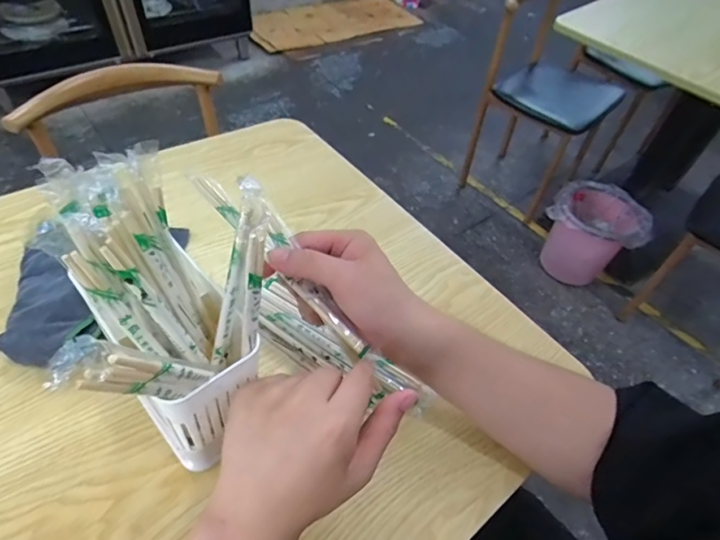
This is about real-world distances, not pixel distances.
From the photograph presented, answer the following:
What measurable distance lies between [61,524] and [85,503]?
0.018 m

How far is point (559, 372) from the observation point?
38.7cm

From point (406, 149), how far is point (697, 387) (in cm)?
123.5

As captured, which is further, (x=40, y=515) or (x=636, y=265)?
(x=636, y=265)

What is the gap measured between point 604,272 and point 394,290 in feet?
4.236

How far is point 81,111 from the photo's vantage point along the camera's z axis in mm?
1837

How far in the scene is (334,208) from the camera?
1.964 ft

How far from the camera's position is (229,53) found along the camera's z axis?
2059 mm

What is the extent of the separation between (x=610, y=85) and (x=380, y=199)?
123.0 centimetres

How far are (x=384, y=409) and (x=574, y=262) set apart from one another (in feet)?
4.019

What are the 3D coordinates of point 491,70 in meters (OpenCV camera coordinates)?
(0.405, -0.613, 1.385)

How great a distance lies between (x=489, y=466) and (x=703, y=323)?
51.38 inches

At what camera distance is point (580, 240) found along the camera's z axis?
1283mm

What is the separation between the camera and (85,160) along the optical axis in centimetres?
173.4

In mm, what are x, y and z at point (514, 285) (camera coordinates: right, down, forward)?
(489, 49, 1433)

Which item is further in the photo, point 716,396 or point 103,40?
point 103,40

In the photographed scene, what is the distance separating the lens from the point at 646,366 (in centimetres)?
125.3

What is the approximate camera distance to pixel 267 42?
2168 mm

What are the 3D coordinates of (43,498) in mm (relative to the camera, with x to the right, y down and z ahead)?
(-236, 171, 337)

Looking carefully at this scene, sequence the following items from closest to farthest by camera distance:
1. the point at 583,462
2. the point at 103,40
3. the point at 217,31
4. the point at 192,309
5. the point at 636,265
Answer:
the point at 192,309, the point at 583,462, the point at 636,265, the point at 103,40, the point at 217,31

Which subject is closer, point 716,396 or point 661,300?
point 716,396

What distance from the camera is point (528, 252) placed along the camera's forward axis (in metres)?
1.495

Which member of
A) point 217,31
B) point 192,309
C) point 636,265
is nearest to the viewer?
point 192,309
